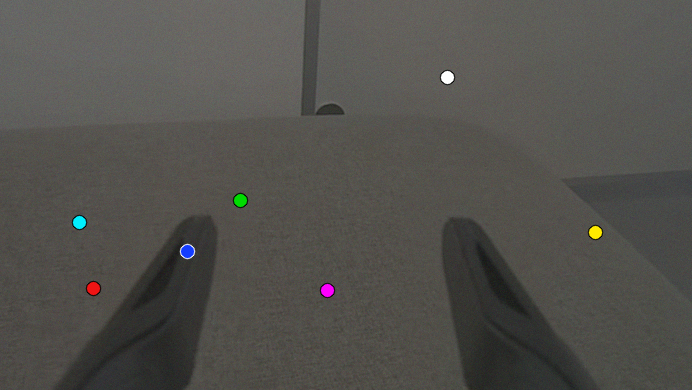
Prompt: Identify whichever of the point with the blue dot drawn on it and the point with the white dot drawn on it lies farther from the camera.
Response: point with the white dot drawn on it

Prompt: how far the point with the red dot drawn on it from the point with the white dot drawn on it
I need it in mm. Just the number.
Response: 588

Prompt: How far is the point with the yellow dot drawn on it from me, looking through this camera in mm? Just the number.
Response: 426

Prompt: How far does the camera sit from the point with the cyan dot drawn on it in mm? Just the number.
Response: 350

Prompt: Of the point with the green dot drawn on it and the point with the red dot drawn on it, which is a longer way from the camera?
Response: point with the green dot drawn on it

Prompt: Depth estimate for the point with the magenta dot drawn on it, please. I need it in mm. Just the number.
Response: 328

